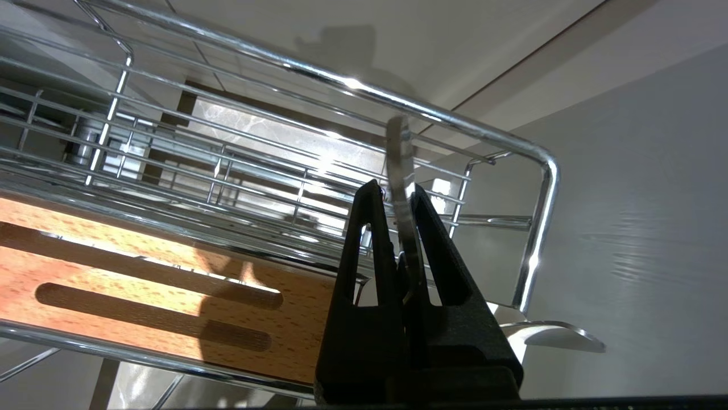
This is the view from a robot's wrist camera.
The surface at 153,254 — depth? Round it. Tell me briefly.
Looks like 6 inches.
Say how far the surface at 70,255 is from the surface at 299,282. Round it. Tell me briefly.
roughly 3 inches
What distance separates the surface at 70,255 from the camera? Round it. Tell me briefly.
6 inches or so.
How far does the camera sit from the surface at 130,325? Round it. Answer in a sentence.
The depth is 6 inches.
i need the depth for the surface at 208,316
Round it. Tell me briefly.
Roughly 6 inches.
From the camera, how far is the surface at 121,297? Round it. Tell me briefly.
Around 6 inches.
How far is the surface at 162,319 from where the picture was taken? Round it. Answer in a sentence.
That's 6 inches.
distance from camera to the surface at 299,282? Round it. Tell me briefly.
About 6 inches from the camera.
